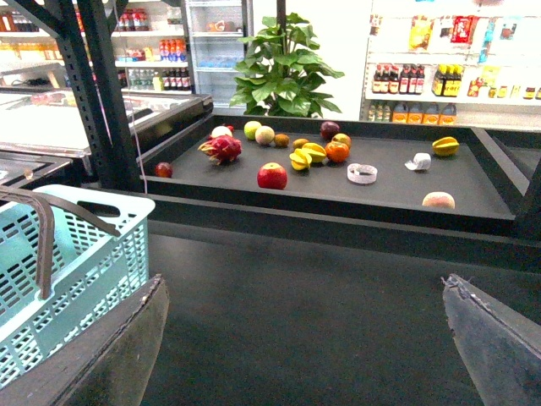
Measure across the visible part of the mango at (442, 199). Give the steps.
Actual size ≈ 7.8 cm
Edges: (424, 198), (454, 200)
Apparent size = √((454 − 424)² + (200 − 198)²) = 30 px
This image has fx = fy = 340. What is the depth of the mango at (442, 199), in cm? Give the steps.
Depth = focal length × actual size ÷ apparent size = 340 × 7.8 ÷ 30 = 88.4 cm
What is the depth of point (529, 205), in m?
0.74
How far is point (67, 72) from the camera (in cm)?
80.7
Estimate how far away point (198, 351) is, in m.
0.57
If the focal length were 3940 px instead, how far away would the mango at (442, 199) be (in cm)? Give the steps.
Depth = focal length × actual size ÷ apparent size = 3940 × 7.8 ÷ 30 = 1024.4 cm
